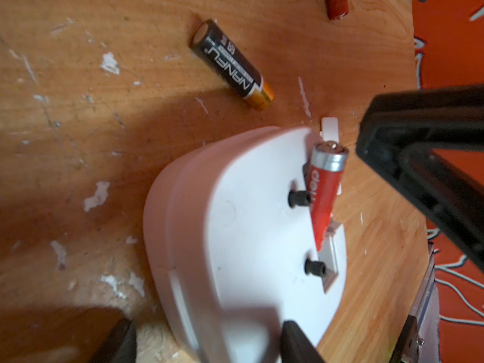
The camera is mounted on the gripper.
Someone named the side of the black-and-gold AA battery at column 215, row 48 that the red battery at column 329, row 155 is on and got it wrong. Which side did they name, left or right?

left

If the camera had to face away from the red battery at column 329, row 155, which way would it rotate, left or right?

left

